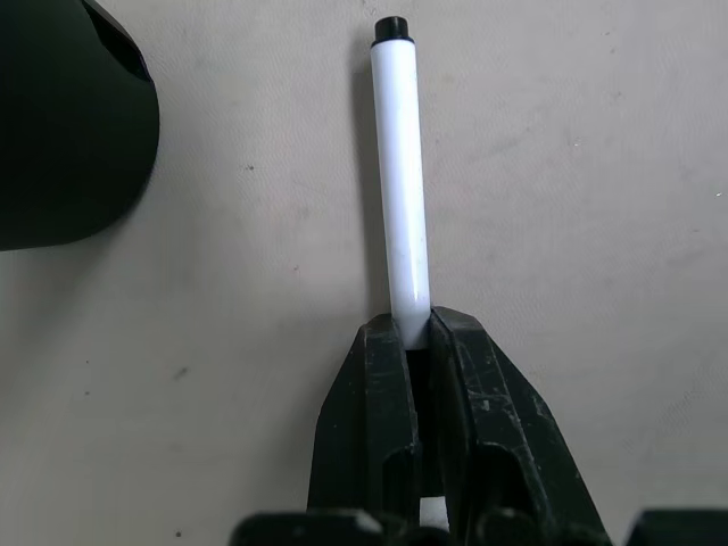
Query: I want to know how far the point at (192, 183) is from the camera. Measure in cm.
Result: 10.7 centimetres
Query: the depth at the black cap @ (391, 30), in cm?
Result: 8.8 centimetres
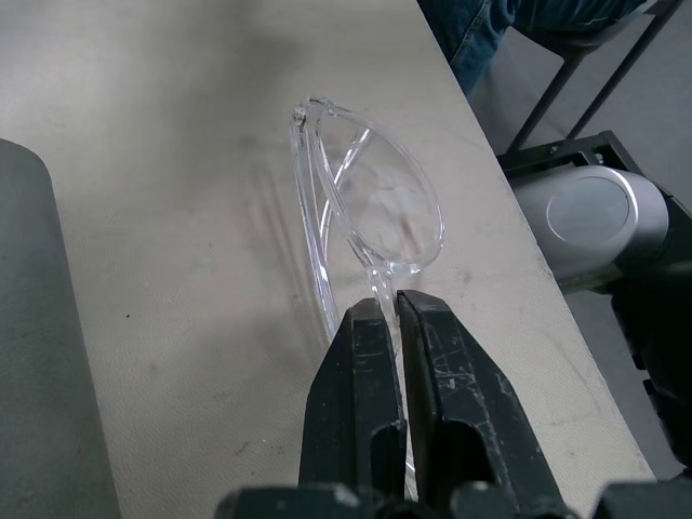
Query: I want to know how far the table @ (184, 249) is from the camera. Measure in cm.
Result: 13.2 centimetres
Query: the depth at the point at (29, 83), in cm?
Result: 14.7 centimetres
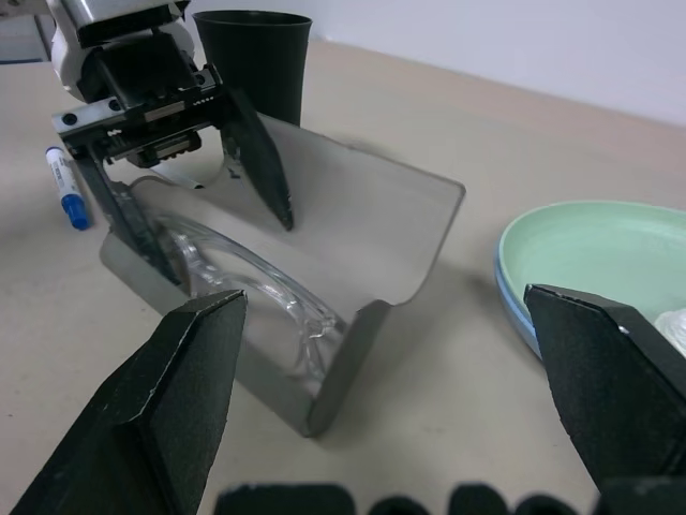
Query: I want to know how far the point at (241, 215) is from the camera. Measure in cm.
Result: 22.8 centimetres
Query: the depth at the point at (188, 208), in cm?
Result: 22.3 centimetres
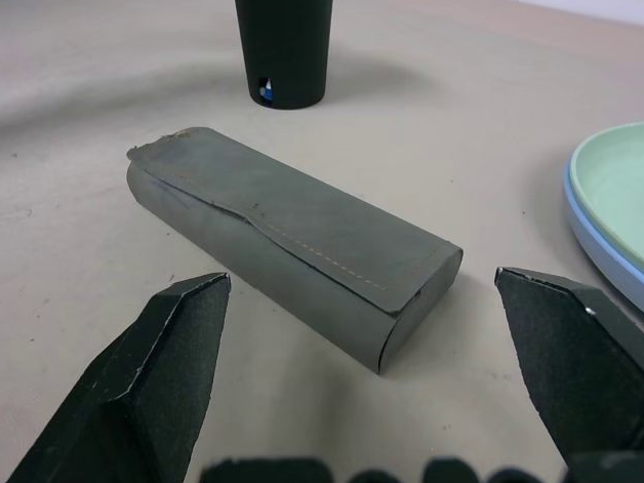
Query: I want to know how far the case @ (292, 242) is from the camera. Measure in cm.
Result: 14.6 centimetres
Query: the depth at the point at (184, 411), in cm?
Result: 7.4 centimetres
